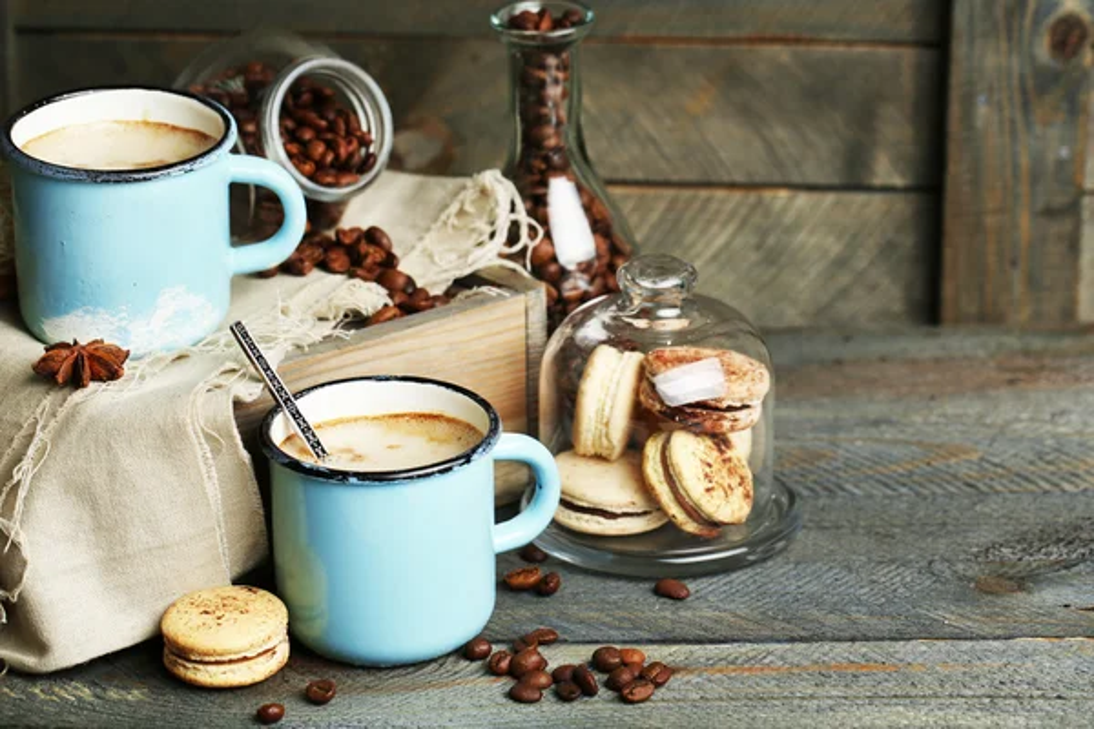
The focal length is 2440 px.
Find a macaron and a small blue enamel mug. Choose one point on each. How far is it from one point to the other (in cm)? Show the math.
Macaron: pixel (225, 636), depth ≈ 84.6 cm
Small blue enamel mug: pixel (396, 527), depth ≈ 84.3 cm
Offset across the image ≈ 7.1 cm
Depth offset = 84.6 − 84.3 = 0.3 cm
Distance = √(offset across the image² + depth offset²) = √(7.1² + 0.3²) = 7.1 cm
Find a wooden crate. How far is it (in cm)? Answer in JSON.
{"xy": [440, 352], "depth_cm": 95.2}
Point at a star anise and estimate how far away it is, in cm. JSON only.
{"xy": [82, 363], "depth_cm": 87.1}
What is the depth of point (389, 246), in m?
0.99
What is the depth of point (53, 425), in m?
0.86
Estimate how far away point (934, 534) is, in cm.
96.2
